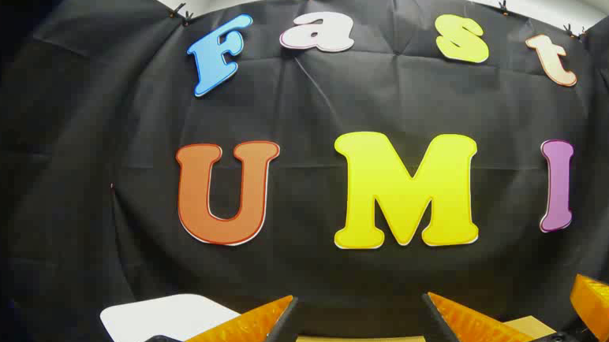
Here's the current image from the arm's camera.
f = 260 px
Where along the depth axis is the spot at x=376, y=256, counting from the camera? 49.2 cm
Are the camera and the spot at x=319, y=255 separated by more than 20 cm? Yes
the depth at the spot at x=295, y=92? 62.7 cm
Is the spot at x=205, y=228 less than 28 cm away from where the picture was taken? No
What is the direct line distance between the spot at x=319, y=255 and the spot at x=376, y=256? 12.4 cm
